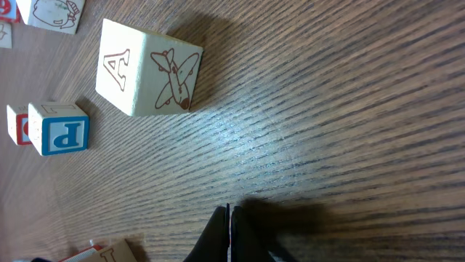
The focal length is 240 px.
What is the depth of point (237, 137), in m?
0.094
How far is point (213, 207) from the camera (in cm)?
10.5
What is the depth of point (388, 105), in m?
0.062
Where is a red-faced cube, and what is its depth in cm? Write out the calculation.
Pixel: (17, 112)
Endpoints: (16, 106), (20, 144)
Span in the image = sqrt((20 - 16)**2 + (144 - 106)**2) = 38 px
Physical span ~ 3.3 cm
Depth = focal length * physical span / span in the image = 240 * 3.3 / 38 = 20.8 cm
